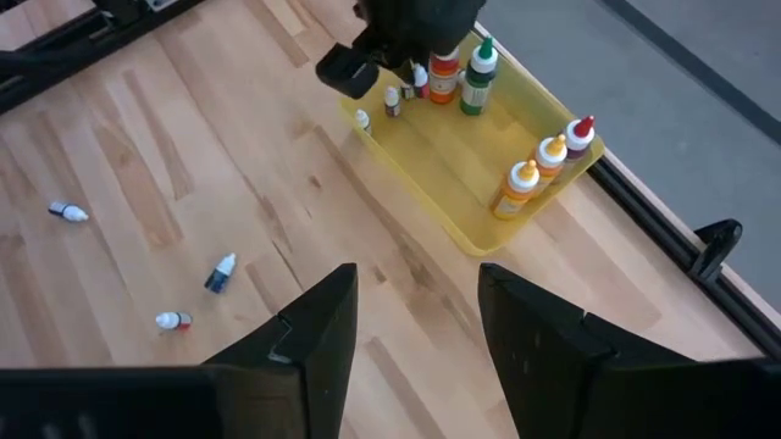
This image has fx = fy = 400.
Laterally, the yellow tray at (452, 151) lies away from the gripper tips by 0.070 metres right.
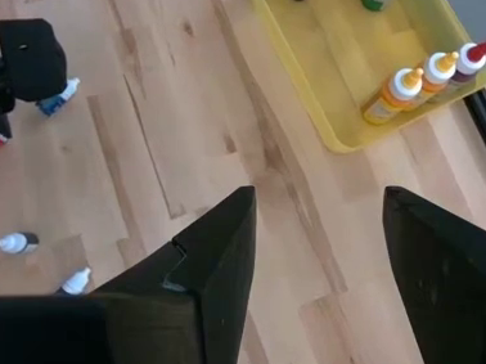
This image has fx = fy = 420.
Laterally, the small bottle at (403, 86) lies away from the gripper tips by 0.095 metres right.
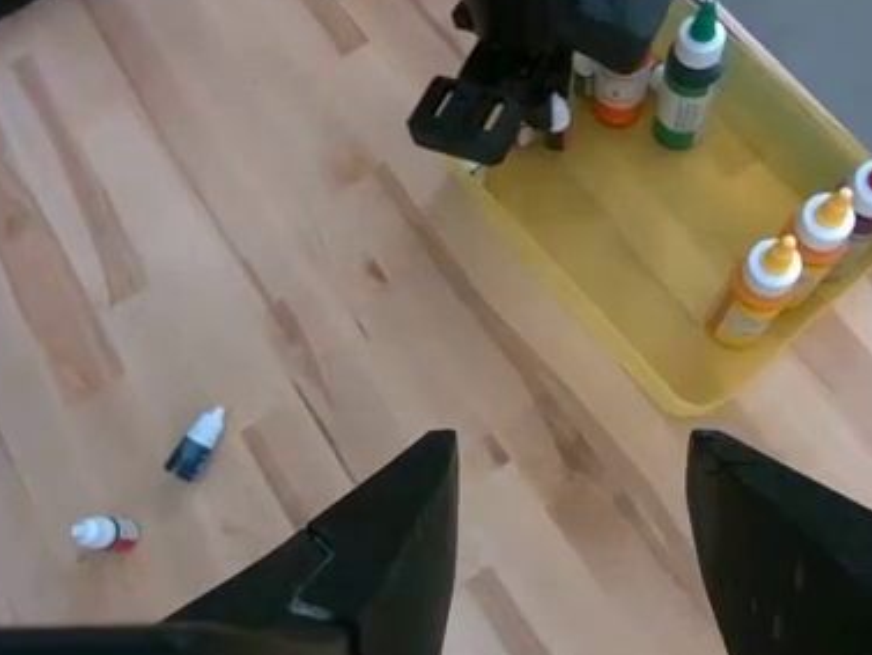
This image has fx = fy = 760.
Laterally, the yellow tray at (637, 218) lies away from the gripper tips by 0.070 metres right.
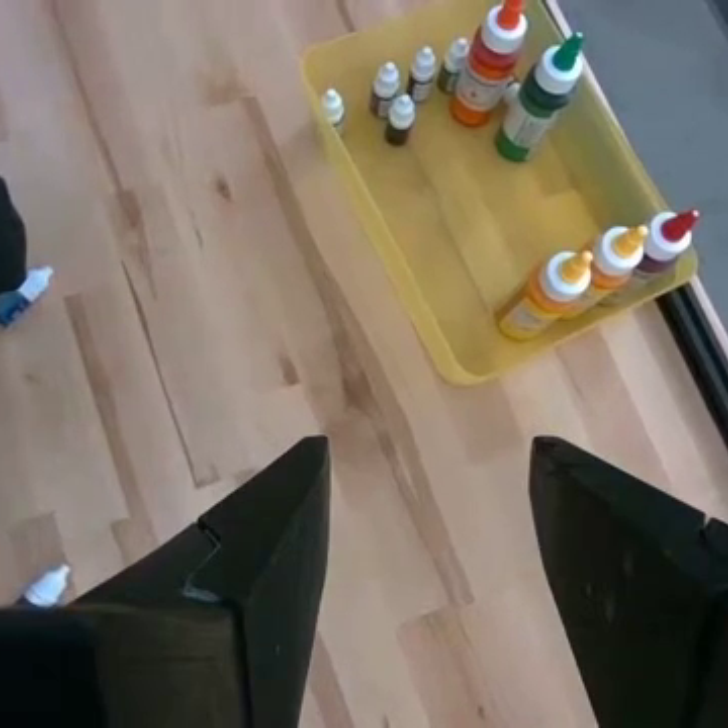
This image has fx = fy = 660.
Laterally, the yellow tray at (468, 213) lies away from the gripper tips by 0.056 metres right.
